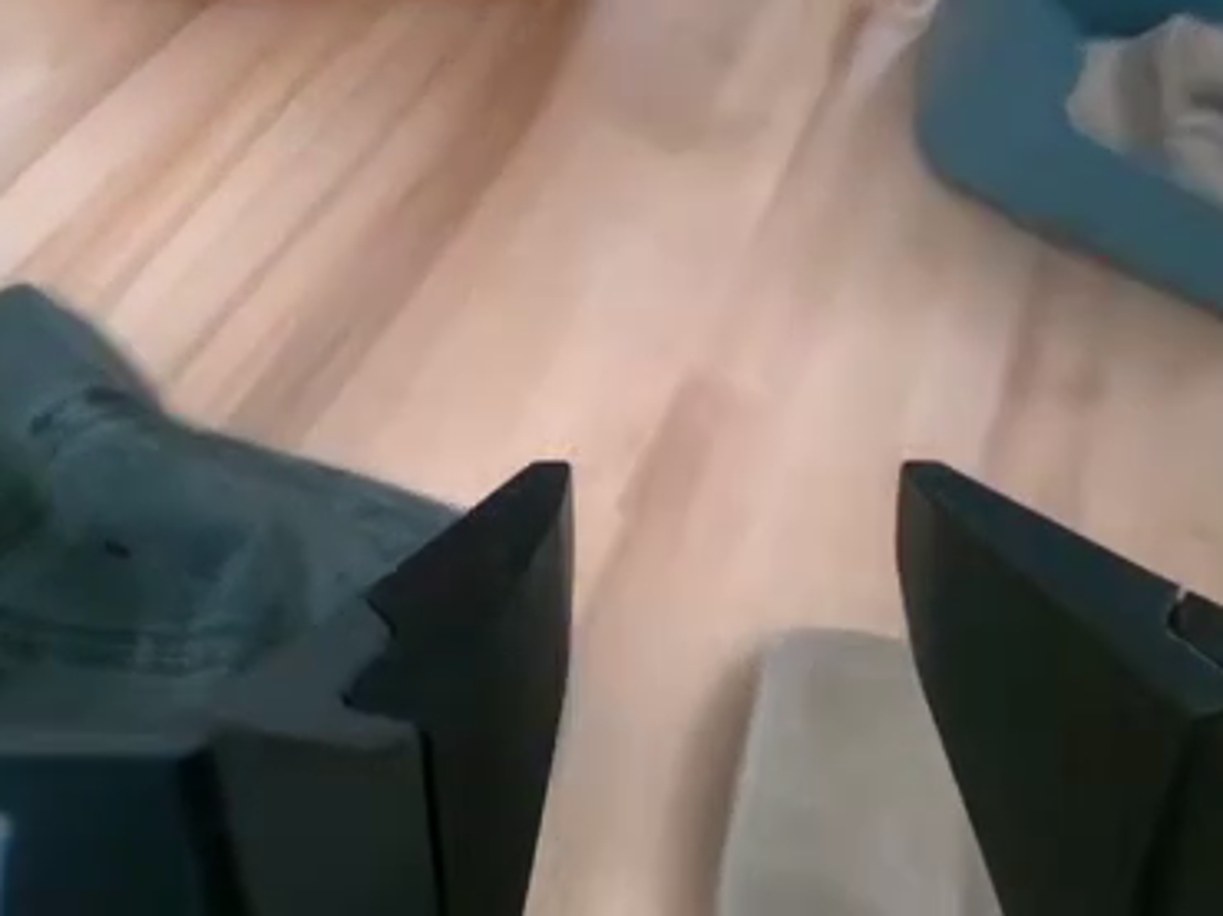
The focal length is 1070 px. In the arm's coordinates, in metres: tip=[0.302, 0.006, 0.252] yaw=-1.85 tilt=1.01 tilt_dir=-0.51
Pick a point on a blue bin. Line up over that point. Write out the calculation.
Blue bin: at (1036, 94)
Where the gripper would land: (380, 895)
Error right in the picture ≈ 0.235 m
Error up in the picture ≈ 0.321 m
Picture right, in the arm's axes = (cos(yaw), sin(yaw)) = (cos(-1.85), sin(-1.85)) = (-0.276, -0.961)
Picture up, in the arm's axes = (-sin(yaw), cos(yaw)) = (0.961, -0.276)
Move = error right · picture right + error up · picture up = 0.235 · (-0.276, -0.961) + 0.321 · (0.961, -0.276) = (0.244, -0.314) m
New position = tip + move = (0.302, 0.006) + (0.244, -0.314) = (0.546, -0.308) m
Length of the move = √(0.244² + (-0.314)²) = 0.398 m
Lined up before moving (within 0.02 m)? 0.398 ≥ 0.02, so no
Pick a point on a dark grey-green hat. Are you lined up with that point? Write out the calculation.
Dark grey-green hat: at (74, 553)
Where the gripper would land: (380, 895)
Error right in the picture ≈ -0.103 m
Error up in the picture ≈ 0.080 m
Picture right, in the arm's axes = (cos(yaw), sin(yaw)) = (cos(-1.85), sin(-1.85)) = (-0.276, -0.961)
Picture up, in the arm's axes = (-sin(yaw), cos(yaw)) = (0.961, -0.276)
Move = error right · picture right + error up · picture up = -0.103 · (-0.276, -0.961) + 0.080 · (0.961, -0.276) = (0.105, 0.077) m
New position = tip + move = (0.302, 0.006) + (0.105, 0.077) = (0.407, 0.083) m
Length of the move = √(0.105² + 0.077²) = 0.130 m
Lined up (within 0.02 m)? 0.130 ≥ 0.02, so no
